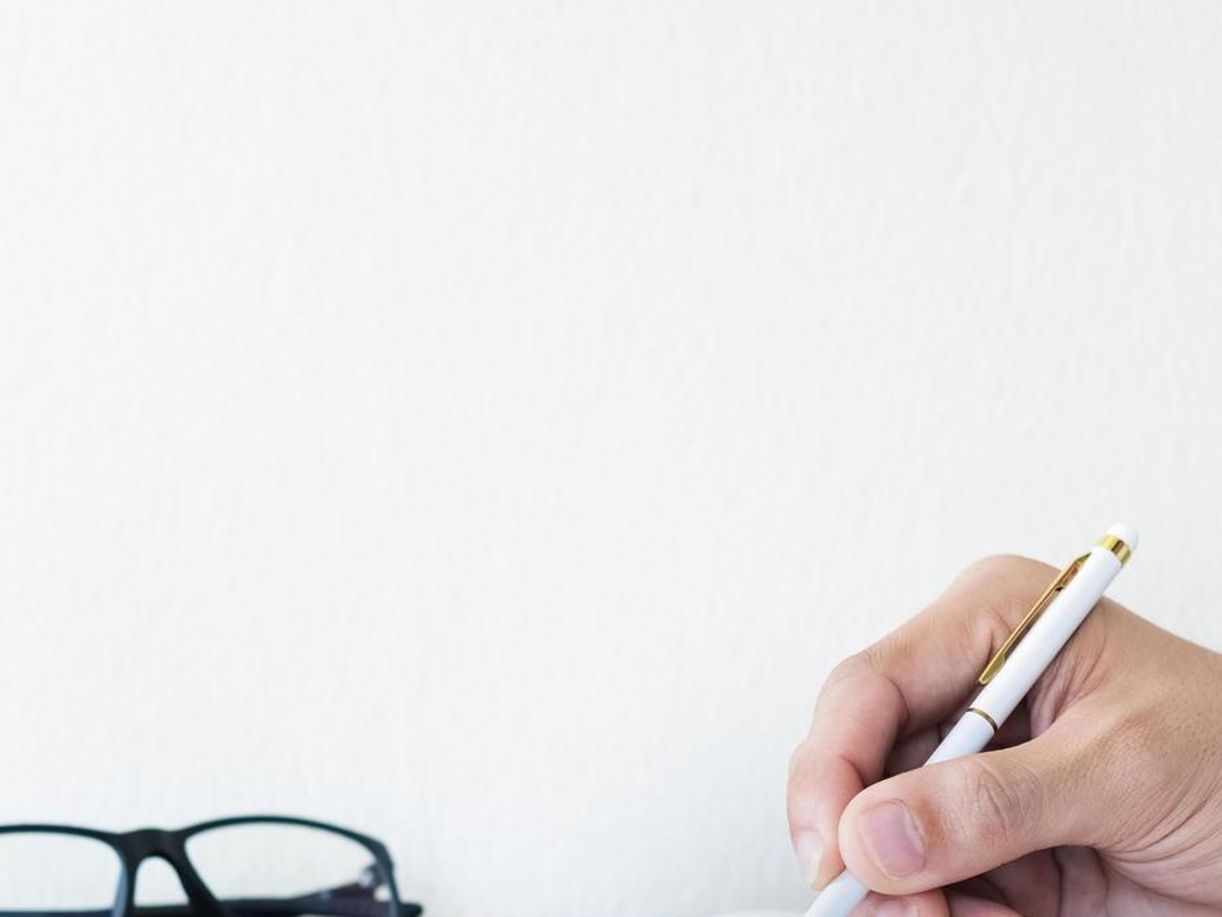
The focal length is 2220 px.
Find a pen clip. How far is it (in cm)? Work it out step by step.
Location: (1030, 617)
Edge pixels: (982, 684), (1085, 551)
Size in the image = √((1085 − 982)² + (684 − 551)²) = 168 px
True size ≈ 3.6 cm
Distance = focal length × true size ÷ size in the image = 2220 × 3.6 ÷ 168 = 47.6 cm
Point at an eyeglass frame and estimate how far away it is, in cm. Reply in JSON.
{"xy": [125, 905], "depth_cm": 55.0}
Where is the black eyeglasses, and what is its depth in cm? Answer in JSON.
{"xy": [100, 889], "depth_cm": 60.9}
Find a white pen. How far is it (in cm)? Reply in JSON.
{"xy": [974, 723], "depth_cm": 46.2}
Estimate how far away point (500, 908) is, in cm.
60.5
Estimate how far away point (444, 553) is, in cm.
60.1
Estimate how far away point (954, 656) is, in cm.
49.5
